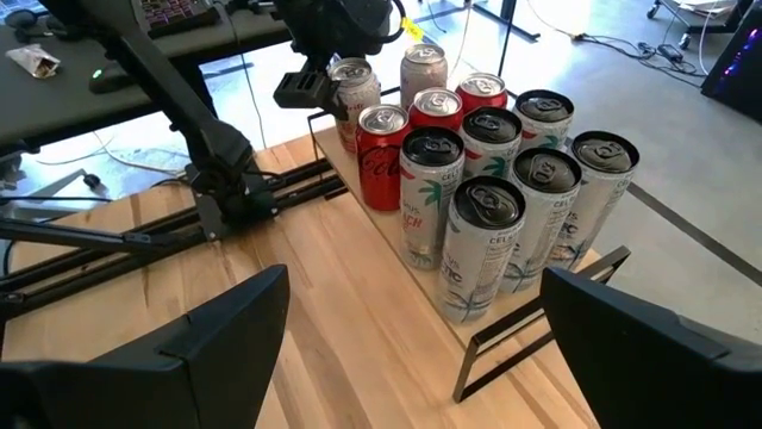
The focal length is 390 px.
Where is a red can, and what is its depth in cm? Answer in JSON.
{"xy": [385, 126], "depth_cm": 40.9}
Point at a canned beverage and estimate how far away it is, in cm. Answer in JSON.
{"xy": [432, 144], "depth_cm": 33.7}
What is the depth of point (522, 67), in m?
2.71
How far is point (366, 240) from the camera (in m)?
0.65
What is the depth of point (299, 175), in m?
0.73
